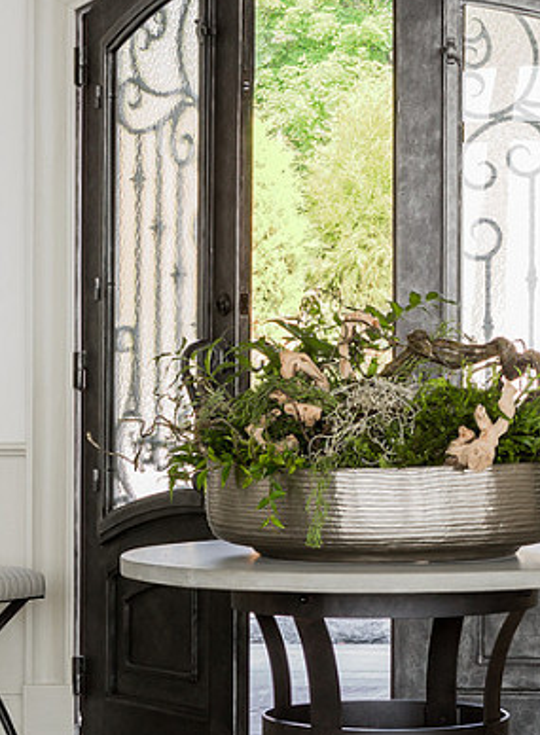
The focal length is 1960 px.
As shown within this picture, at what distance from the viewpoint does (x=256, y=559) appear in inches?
165

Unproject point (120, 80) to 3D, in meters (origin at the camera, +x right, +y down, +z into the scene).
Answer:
(-0.45, -0.86, 5.85)

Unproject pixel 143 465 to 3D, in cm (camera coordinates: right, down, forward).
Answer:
(-37, 29, 583)

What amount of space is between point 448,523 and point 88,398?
2.24 metres

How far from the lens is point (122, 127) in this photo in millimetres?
5840

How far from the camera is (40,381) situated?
6.02 meters

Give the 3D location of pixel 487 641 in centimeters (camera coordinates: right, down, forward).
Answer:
(66, 83, 597)

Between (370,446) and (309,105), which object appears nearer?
(370,446)

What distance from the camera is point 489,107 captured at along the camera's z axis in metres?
5.96

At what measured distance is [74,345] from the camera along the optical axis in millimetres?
6018

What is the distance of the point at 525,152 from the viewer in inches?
235

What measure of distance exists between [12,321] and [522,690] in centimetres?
192

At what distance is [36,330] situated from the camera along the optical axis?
6012 millimetres

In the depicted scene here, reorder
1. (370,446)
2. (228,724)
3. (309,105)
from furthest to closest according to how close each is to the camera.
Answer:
(309,105) > (228,724) > (370,446)

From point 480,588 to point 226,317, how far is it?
5.63 ft

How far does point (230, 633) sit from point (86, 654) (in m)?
0.78

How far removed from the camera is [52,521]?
604 centimetres

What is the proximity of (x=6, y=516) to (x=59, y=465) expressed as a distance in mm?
226

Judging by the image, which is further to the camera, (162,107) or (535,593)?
(162,107)

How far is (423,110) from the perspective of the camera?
595 cm

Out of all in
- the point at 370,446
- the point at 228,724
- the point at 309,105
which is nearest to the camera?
the point at 370,446

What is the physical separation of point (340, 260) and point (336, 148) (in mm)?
779

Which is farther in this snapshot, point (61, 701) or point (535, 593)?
point (61, 701)
